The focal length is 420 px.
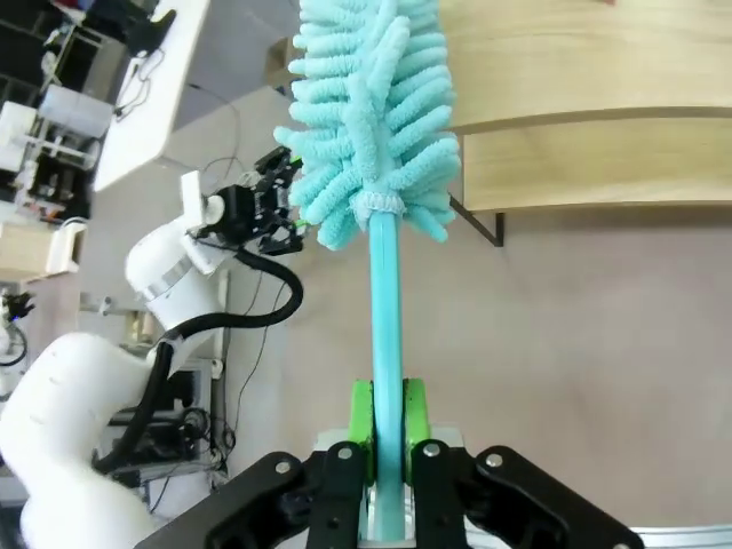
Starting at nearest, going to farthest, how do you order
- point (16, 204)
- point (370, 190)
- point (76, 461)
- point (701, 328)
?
point (370, 190), point (76, 461), point (701, 328), point (16, 204)

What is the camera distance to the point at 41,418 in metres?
0.31

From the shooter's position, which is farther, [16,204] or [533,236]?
[16,204]

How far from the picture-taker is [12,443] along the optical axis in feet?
0.94

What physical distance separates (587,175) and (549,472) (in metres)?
0.38

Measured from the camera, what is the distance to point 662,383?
40.9 centimetres

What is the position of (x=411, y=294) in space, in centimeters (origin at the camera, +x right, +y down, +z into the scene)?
(9.0, 1.3, 66.4)

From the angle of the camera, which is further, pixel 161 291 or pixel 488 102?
pixel 161 291

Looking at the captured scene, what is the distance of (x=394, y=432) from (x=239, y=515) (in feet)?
0.18

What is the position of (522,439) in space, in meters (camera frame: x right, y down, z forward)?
(0.230, 0.210, 0.518)

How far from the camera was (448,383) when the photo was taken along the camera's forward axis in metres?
0.60

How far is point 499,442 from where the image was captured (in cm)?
53.9

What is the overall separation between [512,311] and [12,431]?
623 millimetres

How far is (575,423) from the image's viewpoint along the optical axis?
0.48 metres

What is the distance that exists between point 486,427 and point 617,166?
1.270 ft

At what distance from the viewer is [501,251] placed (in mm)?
575

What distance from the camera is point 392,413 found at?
124 mm

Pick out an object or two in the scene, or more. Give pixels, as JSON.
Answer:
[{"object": "duster", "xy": [373, 113]}]
